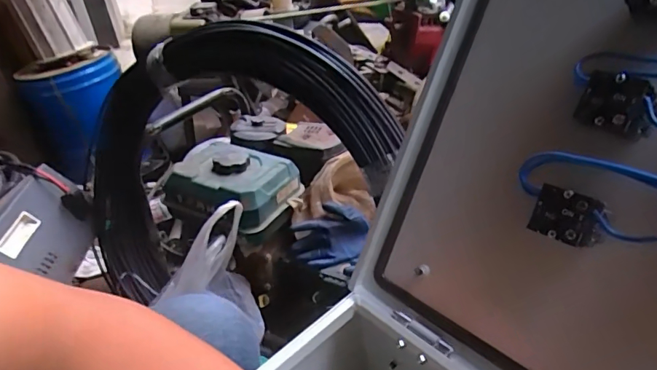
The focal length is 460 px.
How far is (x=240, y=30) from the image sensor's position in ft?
2.123

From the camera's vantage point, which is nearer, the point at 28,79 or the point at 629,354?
the point at 629,354

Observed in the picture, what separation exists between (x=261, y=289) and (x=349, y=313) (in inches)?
23.34

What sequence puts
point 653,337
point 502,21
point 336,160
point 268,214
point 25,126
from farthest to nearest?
point 25,126 → point 336,160 → point 268,214 → point 502,21 → point 653,337

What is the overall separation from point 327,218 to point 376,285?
0.530 metres

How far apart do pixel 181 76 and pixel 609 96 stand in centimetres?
65.8

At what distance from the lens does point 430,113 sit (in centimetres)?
37.8

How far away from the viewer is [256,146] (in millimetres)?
1035

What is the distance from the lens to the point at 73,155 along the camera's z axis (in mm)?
1414

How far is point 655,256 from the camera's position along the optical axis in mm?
266

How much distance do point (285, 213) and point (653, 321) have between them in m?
0.700

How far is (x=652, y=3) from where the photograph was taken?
0.253 m

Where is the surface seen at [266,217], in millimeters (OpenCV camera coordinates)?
(-118, 62, 868)

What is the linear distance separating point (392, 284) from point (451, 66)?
18.7 cm

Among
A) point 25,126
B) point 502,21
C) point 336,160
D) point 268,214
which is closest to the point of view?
point 502,21

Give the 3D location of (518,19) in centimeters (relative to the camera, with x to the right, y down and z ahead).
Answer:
(15.0, -13.1, 36.1)

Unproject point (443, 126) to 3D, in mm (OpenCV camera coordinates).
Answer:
(95, -49, 378)

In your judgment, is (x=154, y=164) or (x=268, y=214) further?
(x=154, y=164)

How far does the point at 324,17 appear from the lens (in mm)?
1628

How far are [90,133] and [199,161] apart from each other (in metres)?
0.582

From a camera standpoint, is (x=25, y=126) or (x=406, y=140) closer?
(x=406, y=140)

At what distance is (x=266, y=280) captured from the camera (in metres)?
0.942

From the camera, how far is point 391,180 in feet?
1.266
